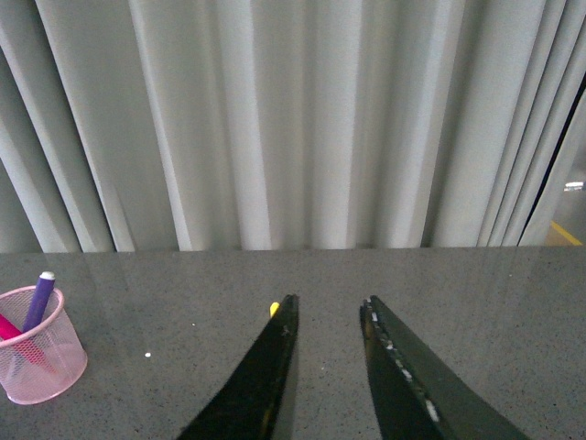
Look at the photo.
The cup seen at column 37, row 362 is at a depth of 37 centimeters.
Relative to the end effector, the cup seen at column 37, row 362 falls on the left.
From the hand camera's perspective, the cup seen at column 37, row 362 is offset from the gripper centerline by 24 centimeters down.
